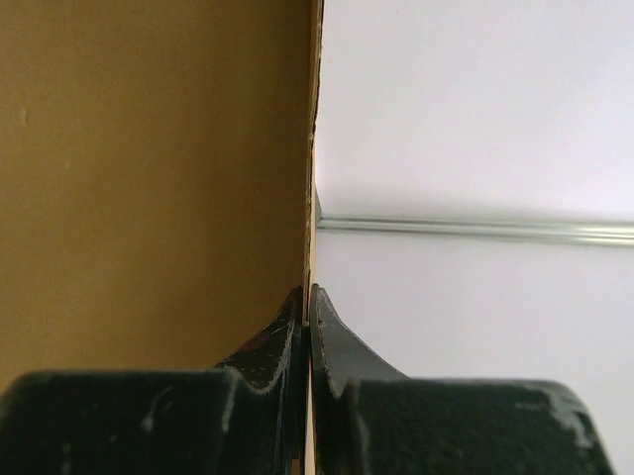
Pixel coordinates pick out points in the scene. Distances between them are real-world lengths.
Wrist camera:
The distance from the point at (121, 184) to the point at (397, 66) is 52.6 cm.
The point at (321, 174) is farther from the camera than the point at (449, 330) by 12.6 cm.
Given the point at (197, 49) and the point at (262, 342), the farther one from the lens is the point at (197, 49).
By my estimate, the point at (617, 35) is 49.2 cm from the camera.
